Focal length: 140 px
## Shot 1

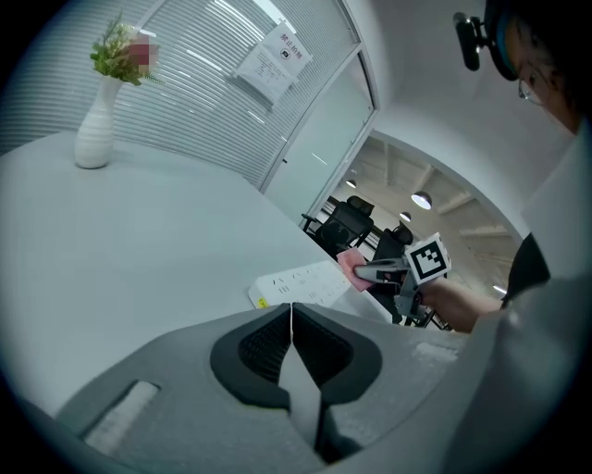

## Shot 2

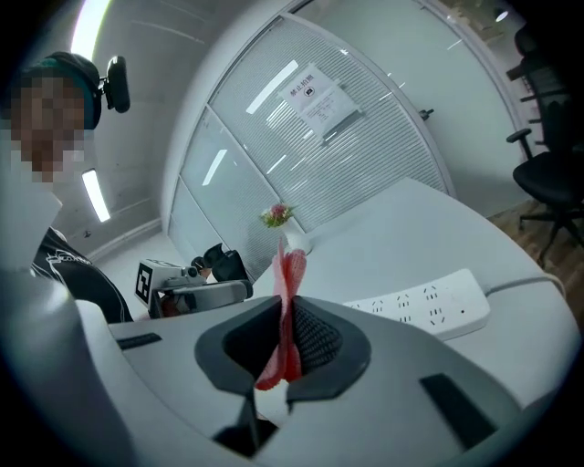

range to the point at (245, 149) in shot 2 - 112.4 centimetres
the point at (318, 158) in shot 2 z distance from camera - 91.5 centimetres
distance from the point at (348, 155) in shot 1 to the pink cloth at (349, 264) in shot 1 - 191.5 centimetres
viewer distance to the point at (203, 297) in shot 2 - 14.4 centimetres
